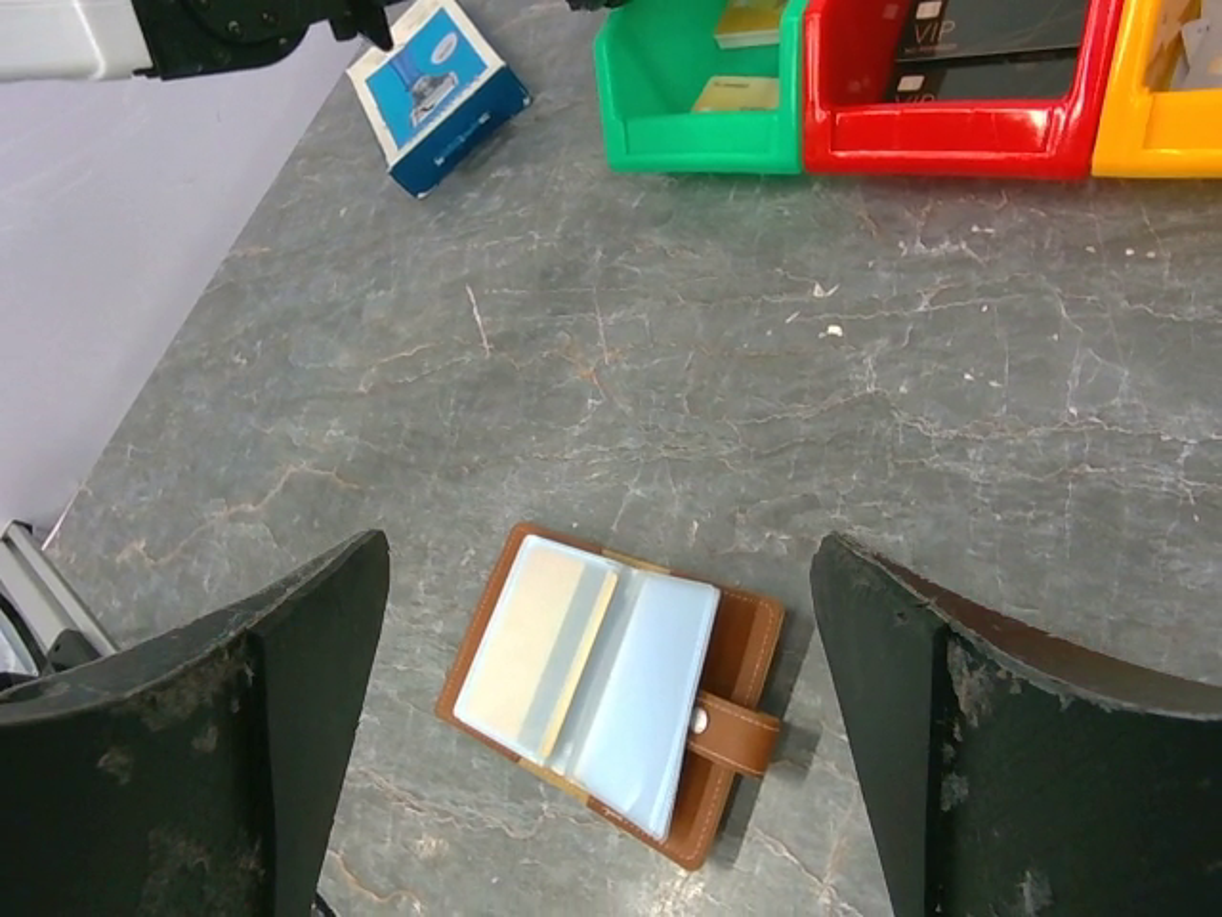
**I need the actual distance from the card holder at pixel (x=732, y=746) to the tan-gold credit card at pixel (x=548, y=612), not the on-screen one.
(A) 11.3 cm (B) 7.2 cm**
(A)

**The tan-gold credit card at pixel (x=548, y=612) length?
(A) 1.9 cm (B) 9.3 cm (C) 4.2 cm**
(B)

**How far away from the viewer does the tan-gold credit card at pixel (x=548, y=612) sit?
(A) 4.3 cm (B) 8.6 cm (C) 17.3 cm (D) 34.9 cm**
(D)

